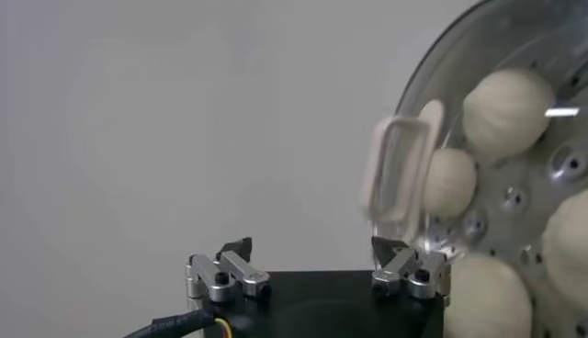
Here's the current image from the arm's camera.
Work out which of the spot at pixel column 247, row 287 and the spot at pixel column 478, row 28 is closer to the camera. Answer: That would be the spot at pixel column 247, row 287.
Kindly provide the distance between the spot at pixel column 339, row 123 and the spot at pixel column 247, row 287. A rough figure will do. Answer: 484 millimeters or so.
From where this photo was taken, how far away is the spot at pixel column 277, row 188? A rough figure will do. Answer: 608 millimeters or so.
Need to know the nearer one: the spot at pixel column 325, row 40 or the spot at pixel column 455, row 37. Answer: It's the spot at pixel column 455, row 37.
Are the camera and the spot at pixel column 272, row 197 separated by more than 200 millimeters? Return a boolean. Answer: true
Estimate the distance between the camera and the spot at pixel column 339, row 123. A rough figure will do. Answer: It's 599 millimeters away.
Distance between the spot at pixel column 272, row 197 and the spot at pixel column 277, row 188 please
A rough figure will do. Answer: roughly 19 millimeters
